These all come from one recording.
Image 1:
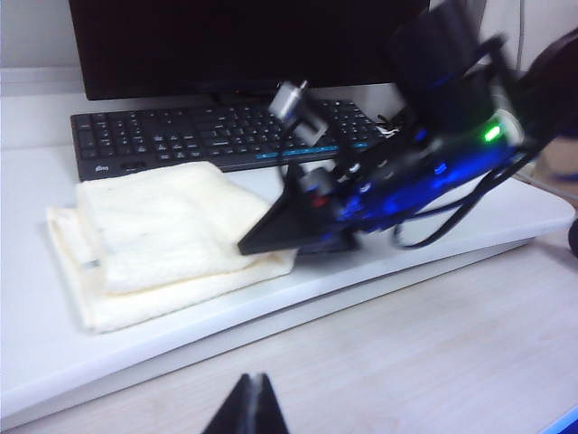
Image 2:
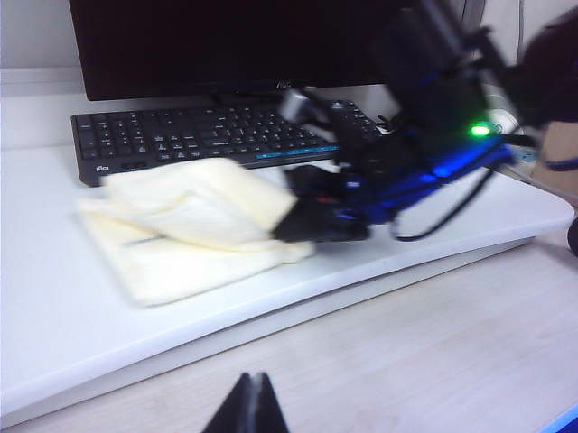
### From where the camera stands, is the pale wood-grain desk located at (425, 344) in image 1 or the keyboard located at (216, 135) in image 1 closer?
the pale wood-grain desk

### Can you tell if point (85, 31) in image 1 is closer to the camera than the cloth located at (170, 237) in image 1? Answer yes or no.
no

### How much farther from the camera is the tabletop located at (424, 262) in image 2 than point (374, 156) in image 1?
128 millimetres

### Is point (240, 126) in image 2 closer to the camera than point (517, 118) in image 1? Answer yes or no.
no

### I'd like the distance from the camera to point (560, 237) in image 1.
532 millimetres

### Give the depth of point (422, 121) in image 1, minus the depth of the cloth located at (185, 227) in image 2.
-74 millimetres

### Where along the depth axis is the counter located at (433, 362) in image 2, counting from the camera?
336 millimetres

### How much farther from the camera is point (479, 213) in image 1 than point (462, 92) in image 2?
213 millimetres

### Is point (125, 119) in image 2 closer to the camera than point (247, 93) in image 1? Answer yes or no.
yes

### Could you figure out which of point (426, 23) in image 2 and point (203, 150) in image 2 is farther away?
point (203, 150) in image 2

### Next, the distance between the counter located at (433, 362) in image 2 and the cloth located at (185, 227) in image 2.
232 millimetres

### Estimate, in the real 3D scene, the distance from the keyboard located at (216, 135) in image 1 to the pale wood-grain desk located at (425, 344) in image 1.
383 millimetres

